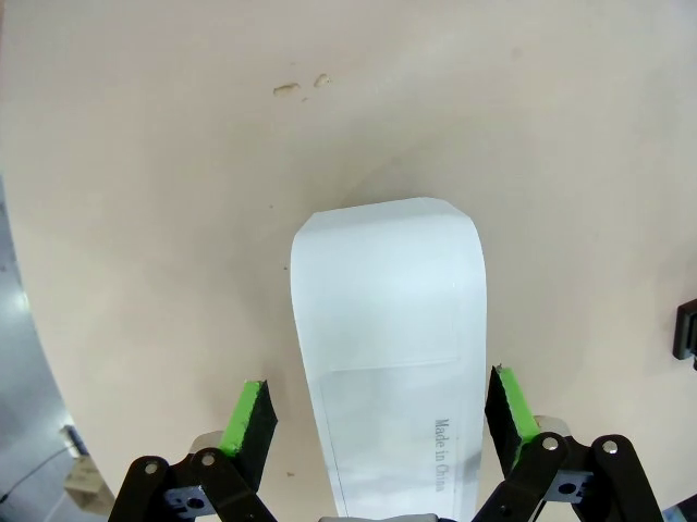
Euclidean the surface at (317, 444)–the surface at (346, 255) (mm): 137
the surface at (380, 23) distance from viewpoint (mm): 133
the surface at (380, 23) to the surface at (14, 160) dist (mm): 198
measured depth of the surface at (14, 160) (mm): 153
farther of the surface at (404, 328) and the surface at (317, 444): surface at (317, 444)
